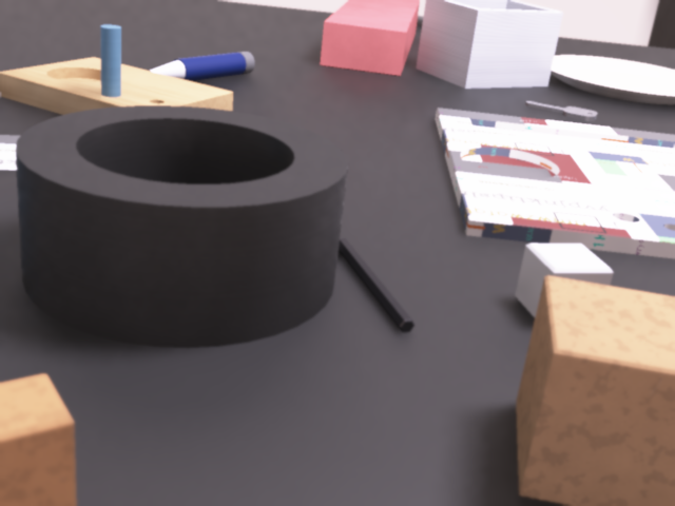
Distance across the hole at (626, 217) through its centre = 1.3 cm
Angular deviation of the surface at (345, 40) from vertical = 0 deg
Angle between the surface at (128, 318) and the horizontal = 90 deg
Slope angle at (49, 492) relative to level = 90 deg
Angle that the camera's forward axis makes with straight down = 66 deg
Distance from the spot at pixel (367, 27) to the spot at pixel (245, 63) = 11.5 cm
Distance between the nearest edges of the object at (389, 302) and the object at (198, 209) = 0.7 cm
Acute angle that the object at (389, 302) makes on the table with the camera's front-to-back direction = 21 deg
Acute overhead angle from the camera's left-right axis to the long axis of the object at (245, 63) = 51 deg
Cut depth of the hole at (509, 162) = 0.5 cm
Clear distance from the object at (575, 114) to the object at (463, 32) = 5.3 cm
